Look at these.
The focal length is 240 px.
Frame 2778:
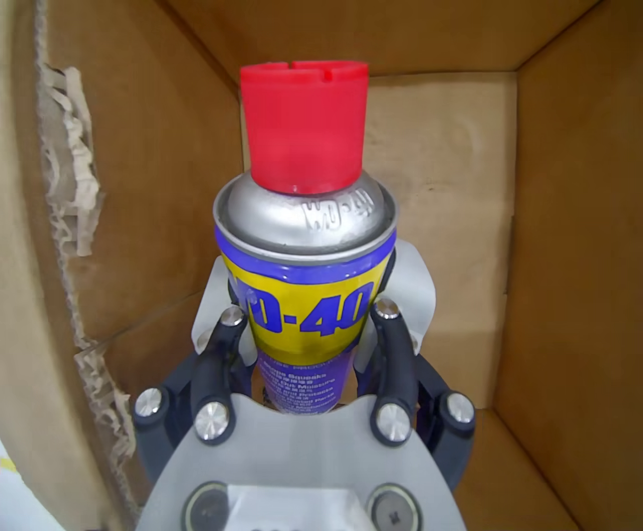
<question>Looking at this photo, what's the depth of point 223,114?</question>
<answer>16.4 cm</answer>
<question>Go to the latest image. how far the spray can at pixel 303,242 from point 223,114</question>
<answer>14.9 cm</answer>
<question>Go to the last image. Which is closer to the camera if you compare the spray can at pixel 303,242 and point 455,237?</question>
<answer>The spray can at pixel 303,242</answer>
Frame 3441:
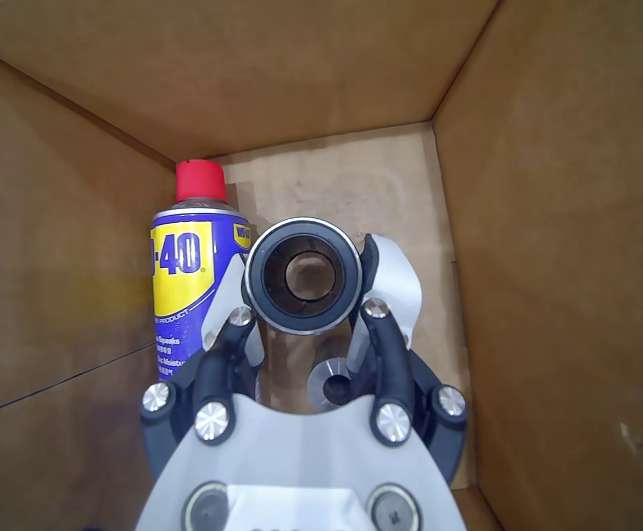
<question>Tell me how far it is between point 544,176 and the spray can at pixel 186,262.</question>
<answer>17.5 cm</answer>
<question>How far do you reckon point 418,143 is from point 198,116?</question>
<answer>15.5 cm</answer>
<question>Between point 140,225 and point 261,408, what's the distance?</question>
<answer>15.7 cm</answer>
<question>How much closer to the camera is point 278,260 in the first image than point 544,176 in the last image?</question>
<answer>2.1 cm</answer>
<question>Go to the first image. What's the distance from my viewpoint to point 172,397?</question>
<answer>7.0 cm</answer>
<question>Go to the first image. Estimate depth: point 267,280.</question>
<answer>7.2 cm</answer>
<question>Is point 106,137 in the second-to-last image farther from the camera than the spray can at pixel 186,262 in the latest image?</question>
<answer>No</answer>
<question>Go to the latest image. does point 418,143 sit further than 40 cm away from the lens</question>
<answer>No</answer>
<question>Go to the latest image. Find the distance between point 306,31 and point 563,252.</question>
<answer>13.8 cm</answer>
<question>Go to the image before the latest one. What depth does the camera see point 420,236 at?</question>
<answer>19.4 cm</answer>
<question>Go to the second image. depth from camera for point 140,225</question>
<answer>16.3 cm</answer>
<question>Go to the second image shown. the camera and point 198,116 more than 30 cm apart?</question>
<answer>No</answer>
